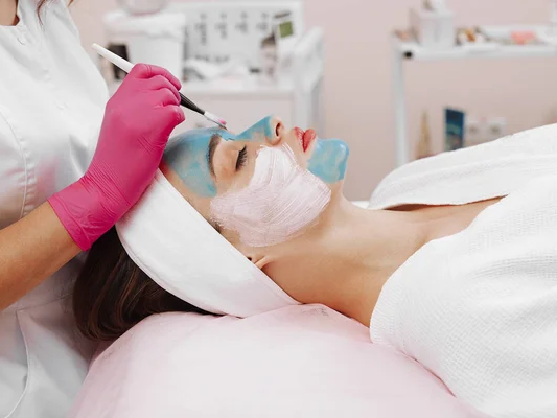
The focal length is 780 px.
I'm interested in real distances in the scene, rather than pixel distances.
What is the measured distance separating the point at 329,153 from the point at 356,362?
0.36 meters

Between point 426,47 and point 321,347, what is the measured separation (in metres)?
1.85

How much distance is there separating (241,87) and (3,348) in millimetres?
1741

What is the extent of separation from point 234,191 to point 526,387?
0.52 metres

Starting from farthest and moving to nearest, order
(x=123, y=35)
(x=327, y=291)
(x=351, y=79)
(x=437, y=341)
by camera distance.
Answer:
(x=351, y=79), (x=123, y=35), (x=327, y=291), (x=437, y=341)

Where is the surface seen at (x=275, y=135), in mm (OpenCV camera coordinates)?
(-5, -119, 1257)

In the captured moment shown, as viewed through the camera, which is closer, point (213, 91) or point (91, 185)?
point (91, 185)

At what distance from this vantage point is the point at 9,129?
1114mm

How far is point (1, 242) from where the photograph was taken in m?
1.04

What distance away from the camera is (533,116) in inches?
135

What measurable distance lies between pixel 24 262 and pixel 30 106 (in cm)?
27

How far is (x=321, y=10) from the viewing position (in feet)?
11.0

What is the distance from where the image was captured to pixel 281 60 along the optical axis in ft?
9.27

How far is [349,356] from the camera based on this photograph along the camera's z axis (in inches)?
42.1

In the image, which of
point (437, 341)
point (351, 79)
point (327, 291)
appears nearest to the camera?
point (437, 341)

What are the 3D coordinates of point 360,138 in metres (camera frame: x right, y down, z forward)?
(0.36, -0.31, 3.48)

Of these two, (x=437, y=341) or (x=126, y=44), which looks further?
(x=126, y=44)

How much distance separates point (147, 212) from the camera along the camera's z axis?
1184 mm

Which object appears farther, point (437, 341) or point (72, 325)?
point (72, 325)

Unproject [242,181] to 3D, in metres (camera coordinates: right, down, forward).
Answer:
(-0.06, -0.04, 1.22)

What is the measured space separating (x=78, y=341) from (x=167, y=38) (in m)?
1.62

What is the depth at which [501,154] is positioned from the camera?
1.44m

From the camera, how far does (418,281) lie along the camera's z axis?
1087 mm
